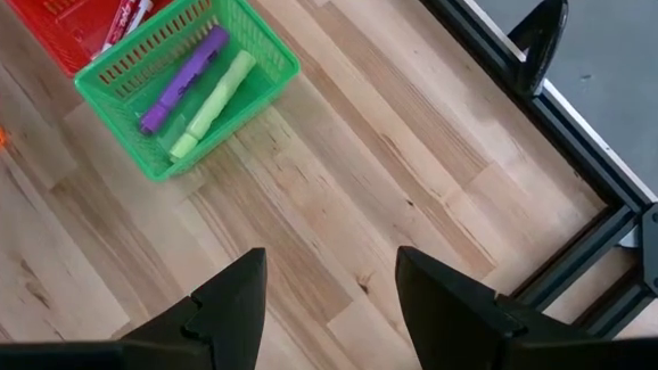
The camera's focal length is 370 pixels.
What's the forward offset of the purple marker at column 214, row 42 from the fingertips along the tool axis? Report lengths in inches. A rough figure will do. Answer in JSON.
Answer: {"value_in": 11}
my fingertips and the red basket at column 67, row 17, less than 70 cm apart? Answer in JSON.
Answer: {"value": true}
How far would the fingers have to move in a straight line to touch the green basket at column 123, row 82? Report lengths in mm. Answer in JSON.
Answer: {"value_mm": 299}
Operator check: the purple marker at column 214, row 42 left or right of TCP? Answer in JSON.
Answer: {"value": "left"}
